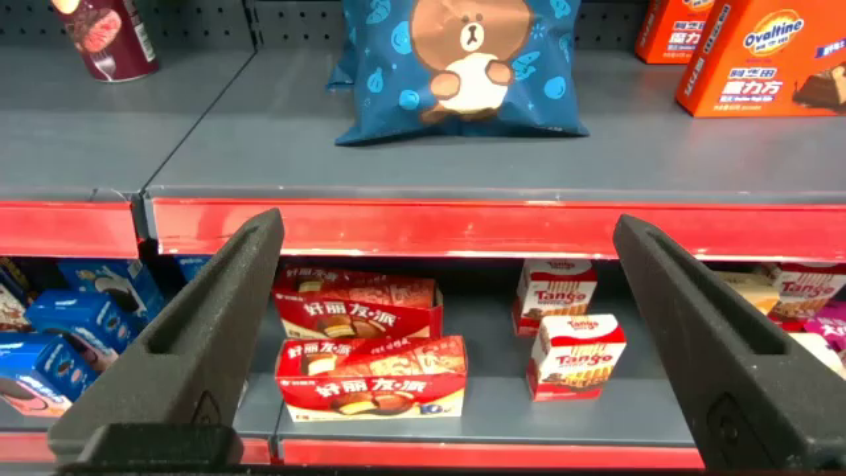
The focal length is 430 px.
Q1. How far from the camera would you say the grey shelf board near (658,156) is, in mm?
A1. 337 mm.

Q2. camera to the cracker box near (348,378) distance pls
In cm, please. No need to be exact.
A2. 54 cm.

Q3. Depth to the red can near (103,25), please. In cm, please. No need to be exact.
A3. 41 cm.

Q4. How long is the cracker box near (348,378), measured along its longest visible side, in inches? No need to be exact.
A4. 9 in.

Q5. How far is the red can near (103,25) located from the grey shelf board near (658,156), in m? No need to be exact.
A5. 0.51 m.

